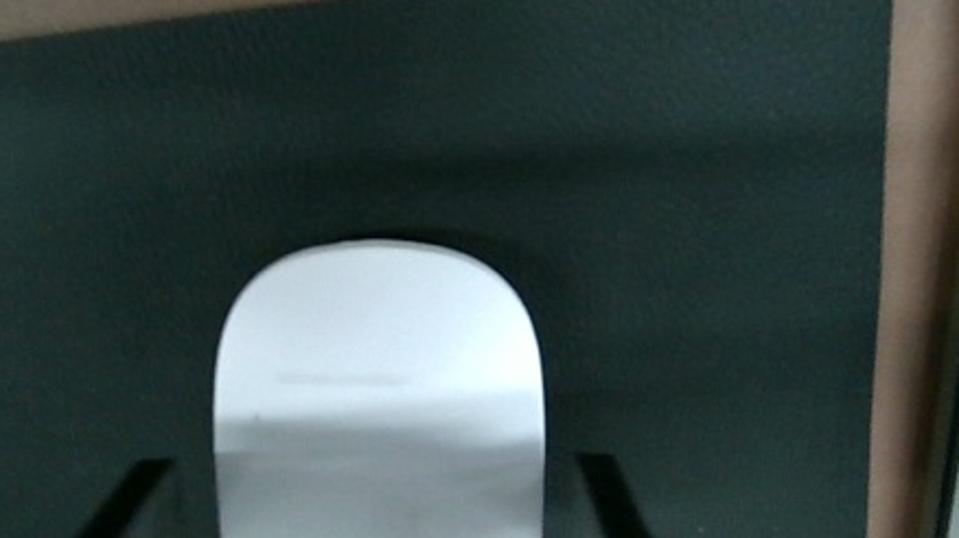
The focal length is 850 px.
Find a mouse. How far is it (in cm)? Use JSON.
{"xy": [377, 396], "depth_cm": 14.5}
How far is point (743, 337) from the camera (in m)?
0.162
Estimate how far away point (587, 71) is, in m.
0.147
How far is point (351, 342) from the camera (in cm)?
14.4
